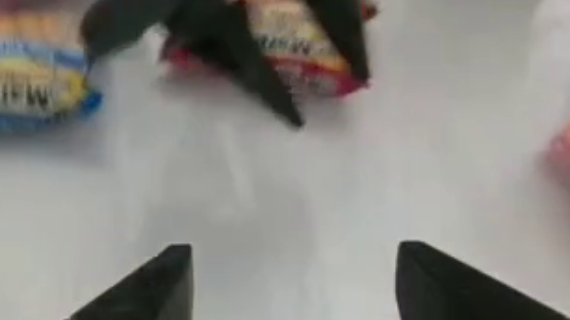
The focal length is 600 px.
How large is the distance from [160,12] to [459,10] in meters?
0.341

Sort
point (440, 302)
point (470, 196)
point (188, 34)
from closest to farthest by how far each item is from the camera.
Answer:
point (440, 302) < point (188, 34) < point (470, 196)

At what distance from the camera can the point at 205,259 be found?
33.8 centimetres

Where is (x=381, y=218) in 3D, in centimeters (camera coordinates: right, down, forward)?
(5.7, 3.5, 36.8)

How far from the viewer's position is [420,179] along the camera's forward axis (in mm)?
391

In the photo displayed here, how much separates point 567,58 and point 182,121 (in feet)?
0.998

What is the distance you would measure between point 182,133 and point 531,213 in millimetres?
226

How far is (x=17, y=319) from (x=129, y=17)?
0.172 metres

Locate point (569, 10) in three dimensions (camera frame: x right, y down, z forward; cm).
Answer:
(24.0, -12.7, 53.2)

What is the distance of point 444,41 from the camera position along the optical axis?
48.9 cm

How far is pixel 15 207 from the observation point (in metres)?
0.348

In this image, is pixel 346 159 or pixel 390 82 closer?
pixel 346 159

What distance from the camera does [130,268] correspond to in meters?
0.329

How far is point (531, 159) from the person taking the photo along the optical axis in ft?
1.351

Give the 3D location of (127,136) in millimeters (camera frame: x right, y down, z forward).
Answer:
(-106, -15, 394)

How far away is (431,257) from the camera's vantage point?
0.327ft

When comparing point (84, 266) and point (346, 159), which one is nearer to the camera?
point (84, 266)

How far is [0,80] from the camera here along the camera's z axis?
0.369 metres

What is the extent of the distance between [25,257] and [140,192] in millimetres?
77

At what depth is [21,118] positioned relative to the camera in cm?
36.1

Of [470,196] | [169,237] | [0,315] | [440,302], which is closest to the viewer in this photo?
[440,302]

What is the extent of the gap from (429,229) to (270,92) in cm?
14.4
